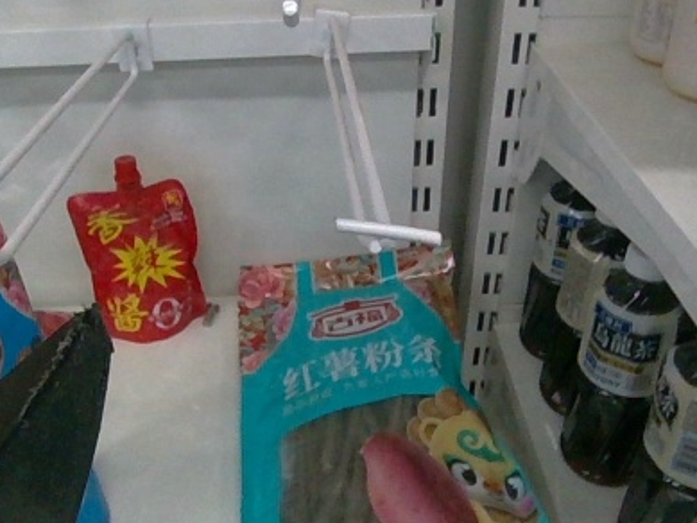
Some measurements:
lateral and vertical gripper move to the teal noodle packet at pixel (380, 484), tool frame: 0.022 meters to the right / 0.324 meters down
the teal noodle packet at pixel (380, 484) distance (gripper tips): 0.389 meters
